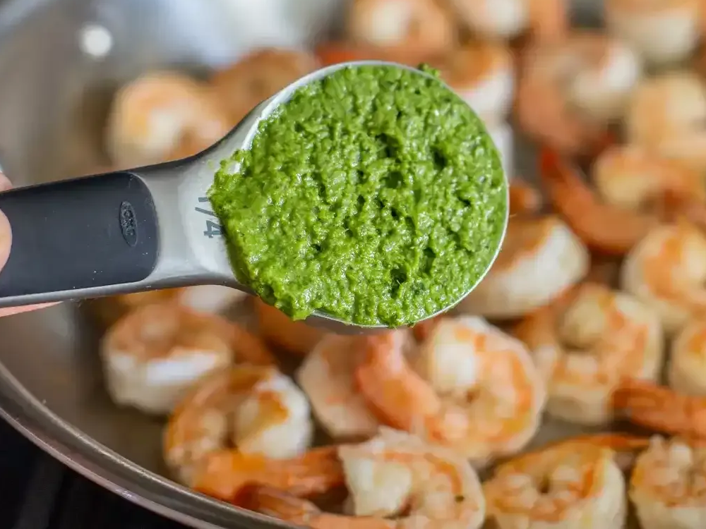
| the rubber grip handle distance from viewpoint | 0.304 m |
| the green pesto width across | 0.058 m |
